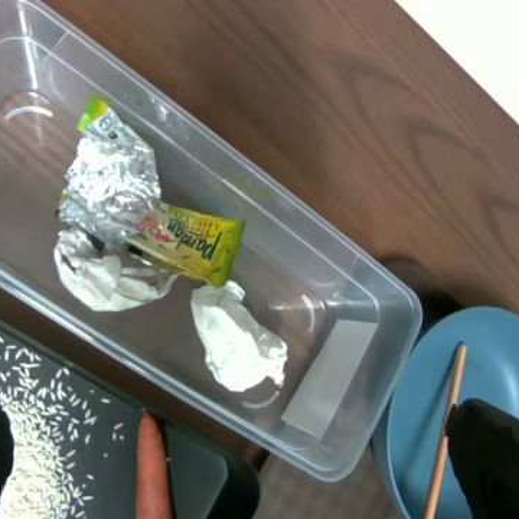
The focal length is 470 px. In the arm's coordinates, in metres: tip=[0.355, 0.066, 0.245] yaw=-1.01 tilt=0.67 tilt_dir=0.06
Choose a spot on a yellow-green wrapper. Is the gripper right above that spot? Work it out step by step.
Yellow-green wrapper: at (192, 240)
Spot straight below the gripper: (100, 350)
Error right in the image ~ 0.058 m
Error up in the image ~ 0.075 m
Image right, in the arm's axes = (cos(yaw), sin(yaw)) = (cos(-1.01), sin(-1.01)) = (0.532, -0.847)
Image up, in the arm's axes = (-sin(yaw), cos(yaw)) = (0.847, 0.532)
Move = error right * image right + error up * image up = 0.058 * (0.532, -0.847) + 0.075 * (0.847, 0.532) = (0.094, -0.009) m
New position = tip + move = (0.355, 0.066) + (0.094, -0.009) = (0.449, 0.057) m
Distance to move = sqrt(0.094**2 + (-0.009)**2) = 0.094 m
Lined up (within 0.02 m)? 0.094 >= 0.02, so no
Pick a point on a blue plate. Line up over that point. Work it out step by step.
Blue plate: at (513, 372)
Spot straight below the gripper: (100, 350)
Error right in the image ~ 0.374 m
Error up in the image ~ -0.026 m
Image right, in the arm's axes = (cos(yaw), sin(yaw)) = (cos(-1.01), sin(-1.01)) = (0.532, -0.847)
Image up, in the arm's axes = (-sin(yaw), cos(yaw)) = (0.847, 0.532)
Move = error right * image right + error up * image up = 0.374 * (0.532, -0.847) + (-0.026) * (0.847, 0.532) = (0.177, -0.331) m
New position = tip + move = (0.355, 0.066) + (0.177, -0.331) = (0.532, -0.265) m
Distance to move = sqrt(0.177**2 + (-0.331)**2) = 0.375 m
Already lined up (within 0.02 m)? 0.375 >= 0.02, so no
